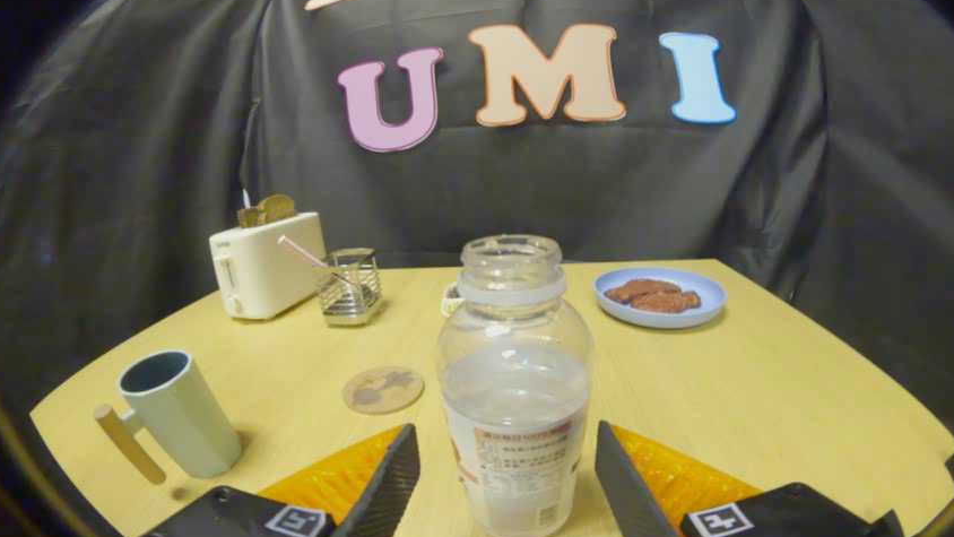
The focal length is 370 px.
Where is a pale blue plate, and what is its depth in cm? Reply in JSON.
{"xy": [694, 282], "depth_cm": 50.5}
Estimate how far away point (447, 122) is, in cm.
76.8
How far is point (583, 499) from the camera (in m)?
0.191
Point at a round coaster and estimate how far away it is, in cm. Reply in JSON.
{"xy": [382, 389], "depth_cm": 31.3}
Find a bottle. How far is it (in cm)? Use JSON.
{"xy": [513, 358], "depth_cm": 12.0}
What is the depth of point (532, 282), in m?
0.120
